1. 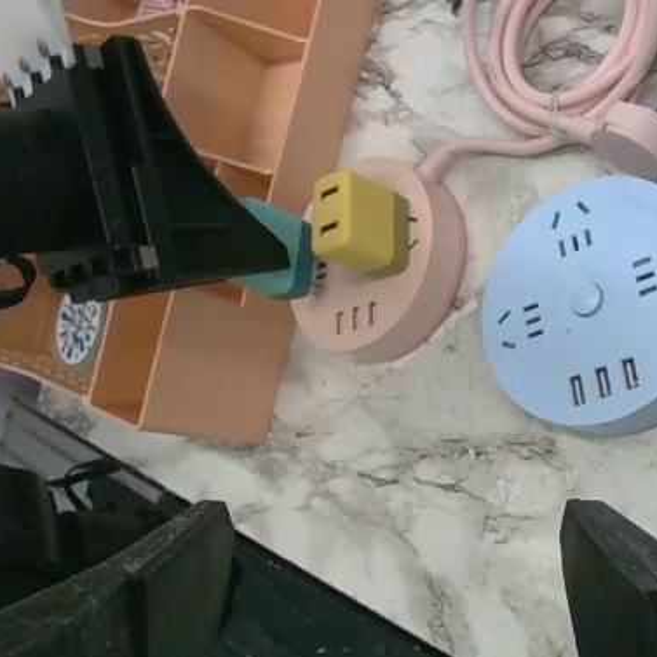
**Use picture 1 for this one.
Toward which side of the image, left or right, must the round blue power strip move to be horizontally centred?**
Left.

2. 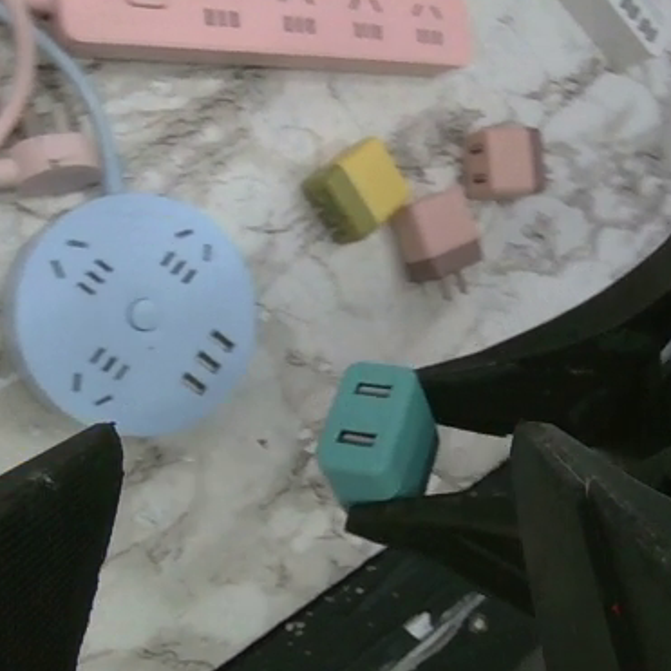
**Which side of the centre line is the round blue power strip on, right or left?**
Left.

